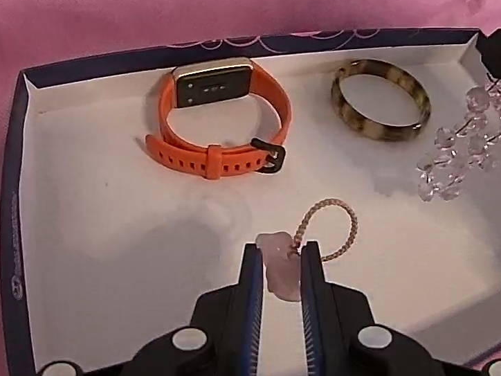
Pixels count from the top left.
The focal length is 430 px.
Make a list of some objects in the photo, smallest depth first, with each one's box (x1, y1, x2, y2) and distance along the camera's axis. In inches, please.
- orange smartwatch: [145, 58, 291, 180], 8.3 in
- tortoiseshell bangle: [331, 60, 431, 142], 8.9 in

